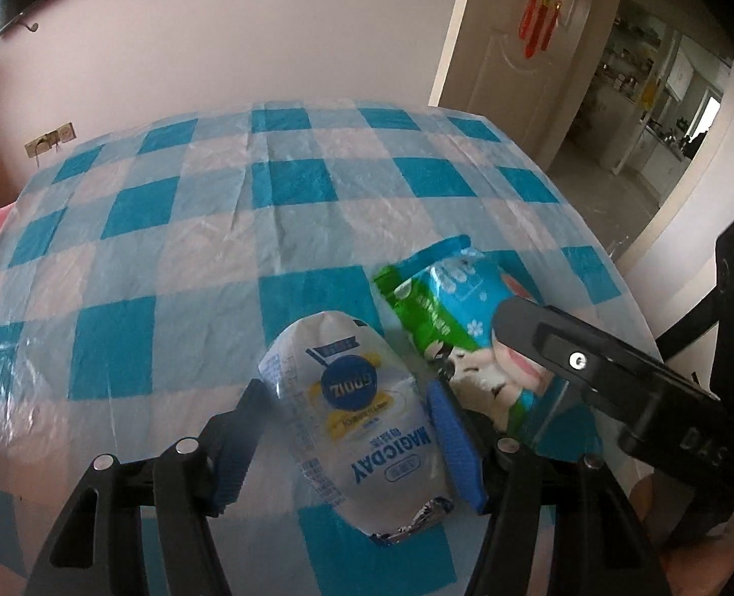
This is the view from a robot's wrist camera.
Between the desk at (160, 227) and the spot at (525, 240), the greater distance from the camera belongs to the spot at (525, 240).
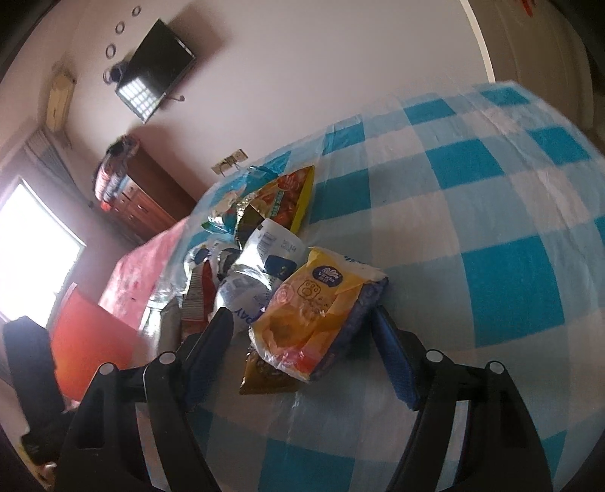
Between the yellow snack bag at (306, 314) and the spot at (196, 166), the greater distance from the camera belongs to the spot at (196, 166).
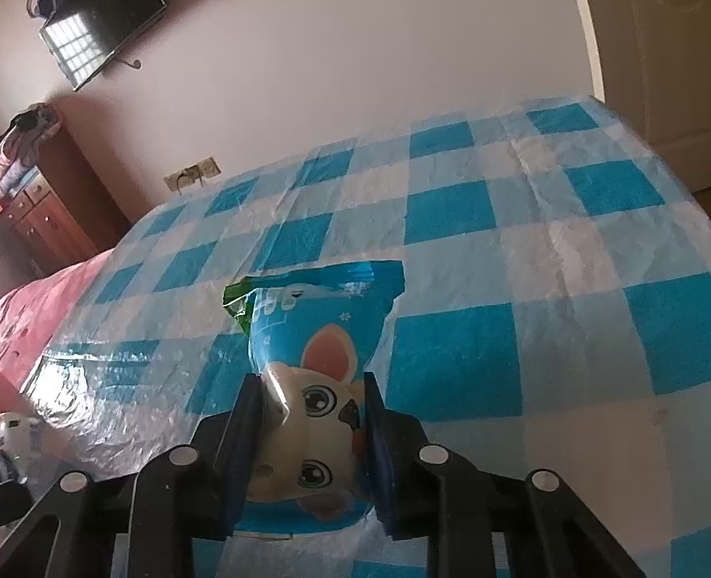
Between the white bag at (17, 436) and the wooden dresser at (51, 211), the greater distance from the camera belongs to the wooden dresser.
